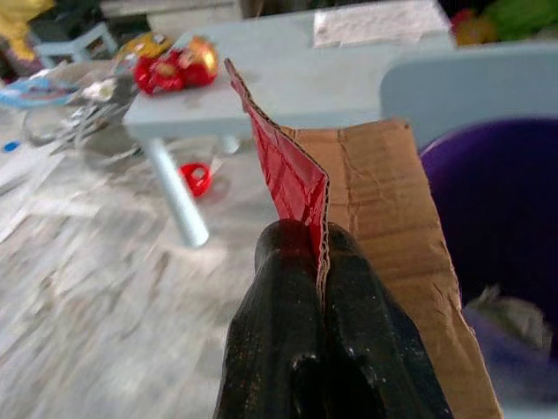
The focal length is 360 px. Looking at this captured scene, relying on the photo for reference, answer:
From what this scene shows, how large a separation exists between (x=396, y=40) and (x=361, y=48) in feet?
0.268

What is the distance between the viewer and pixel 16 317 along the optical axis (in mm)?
1060

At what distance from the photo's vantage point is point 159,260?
1.114 m

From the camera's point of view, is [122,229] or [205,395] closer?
[205,395]

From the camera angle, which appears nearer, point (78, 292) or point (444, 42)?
point (444, 42)

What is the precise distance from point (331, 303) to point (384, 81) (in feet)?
1.461

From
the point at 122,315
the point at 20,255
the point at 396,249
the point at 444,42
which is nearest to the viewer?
the point at 396,249

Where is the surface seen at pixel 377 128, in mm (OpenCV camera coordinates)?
(41, -34, 149)

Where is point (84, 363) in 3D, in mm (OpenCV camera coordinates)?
(-506, 402, 932)

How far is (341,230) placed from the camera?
9.9cm

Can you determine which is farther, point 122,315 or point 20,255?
point 20,255

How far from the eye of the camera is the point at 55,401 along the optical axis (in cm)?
88.0

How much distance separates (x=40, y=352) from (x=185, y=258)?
17.67 inches

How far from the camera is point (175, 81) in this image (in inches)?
31.64

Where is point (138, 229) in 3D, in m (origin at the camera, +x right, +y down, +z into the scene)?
(-0.473, 0.069, 1.214)

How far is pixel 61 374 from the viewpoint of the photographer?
36.38 inches

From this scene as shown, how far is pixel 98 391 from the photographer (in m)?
0.881

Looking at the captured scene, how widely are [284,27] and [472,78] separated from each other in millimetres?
689

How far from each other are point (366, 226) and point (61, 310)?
1.172m

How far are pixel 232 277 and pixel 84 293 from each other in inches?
18.00

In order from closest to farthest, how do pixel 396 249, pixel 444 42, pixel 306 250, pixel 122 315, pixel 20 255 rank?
pixel 306 250
pixel 396 249
pixel 444 42
pixel 122 315
pixel 20 255

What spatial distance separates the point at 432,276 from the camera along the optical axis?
11.1 cm

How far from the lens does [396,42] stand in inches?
32.50
